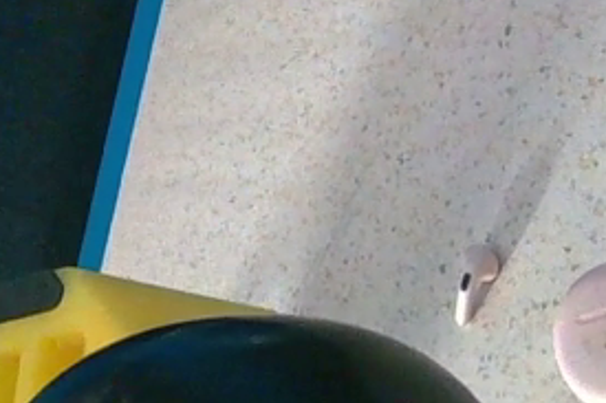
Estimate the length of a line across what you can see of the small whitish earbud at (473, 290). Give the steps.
True span ≈ 3.4 cm
Opposite edges: (460, 325), (490, 247)
Span in pixels = √((490 - 460)² + (325 - 247)²) = 84 px
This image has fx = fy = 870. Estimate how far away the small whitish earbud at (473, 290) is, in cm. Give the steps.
Depth = focal length × true span / span in pixels = 870 × 3.4 / 84 = 35.2 cm
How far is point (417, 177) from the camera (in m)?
0.395
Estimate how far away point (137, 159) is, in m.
0.685
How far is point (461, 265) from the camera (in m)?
0.356
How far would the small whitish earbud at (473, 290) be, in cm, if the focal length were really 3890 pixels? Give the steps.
Depth = focal length × true span / span in pixels = 3890 × 3.4 / 84 = 157.5 cm
